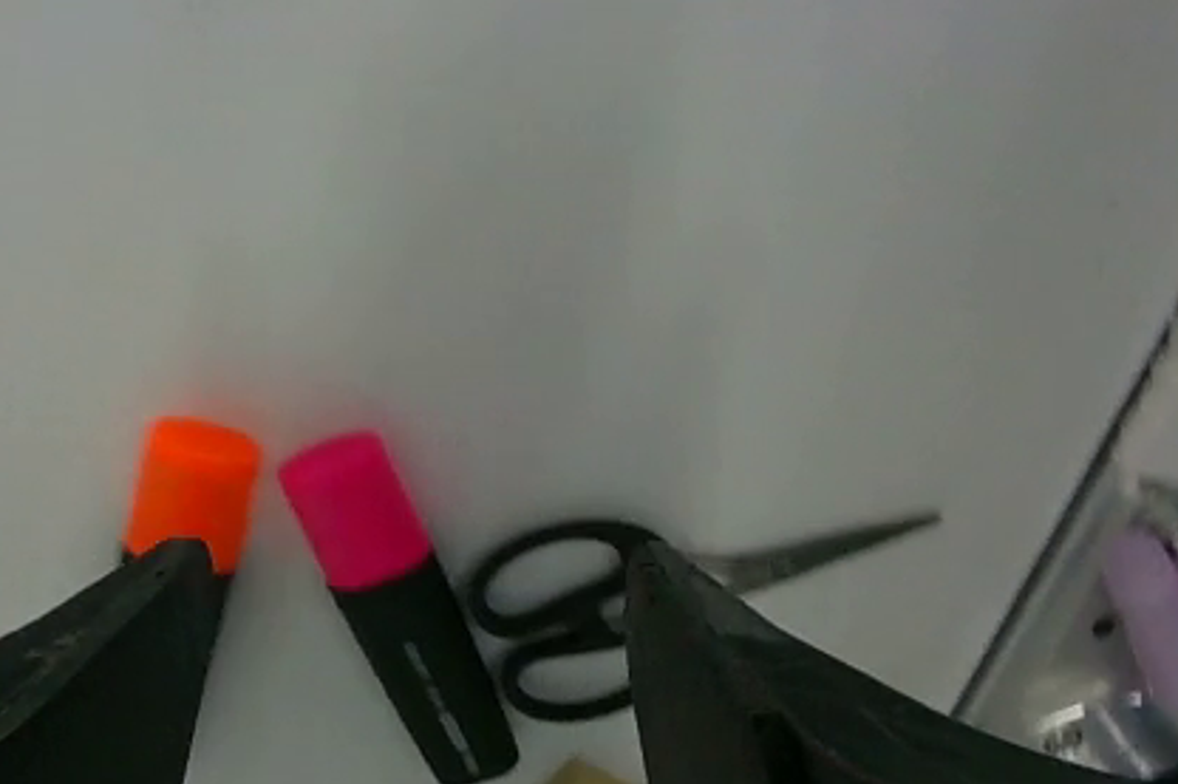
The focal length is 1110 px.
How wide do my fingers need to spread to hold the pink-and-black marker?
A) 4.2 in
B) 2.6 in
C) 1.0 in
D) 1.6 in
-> C)
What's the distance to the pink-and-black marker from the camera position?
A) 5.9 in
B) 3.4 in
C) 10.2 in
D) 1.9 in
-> C)
